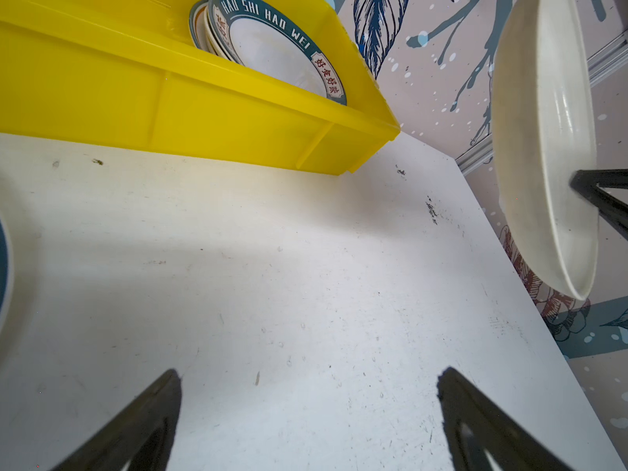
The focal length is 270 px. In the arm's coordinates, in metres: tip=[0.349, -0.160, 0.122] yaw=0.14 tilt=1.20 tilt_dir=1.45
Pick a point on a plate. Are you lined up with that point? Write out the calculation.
Plate: pixel (552, 110)
Going straight down, the gripper lands at: (210, 411)
Gap right in the image ≈ 0.196 m
Gap up in the image ≈ 0.204 m
Image right, in the arm's axes = (cos(yaw), sin(yaw)) = (cos(0.14), sin(0.14)) = (0.990, 0.140)
Image up, in the arm's axes = (-sin(yaw), cos(yaw)) = (-0.140, 0.990)
Move = gap right × image right + gap up × image up = 0.196 × (0.990, 0.140) + 0.204 × (-0.140, 0.990) = (0.165, 0.229) m
New position = tip + move = (0.349, -0.160) + (0.165, 0.229) = (0.514, 0.069) m
Distance to move = √(0.165² + 0.229²) = 0.282 m
Lined up (within 0.02 m)? 0.282 ≥ 0.02, so no
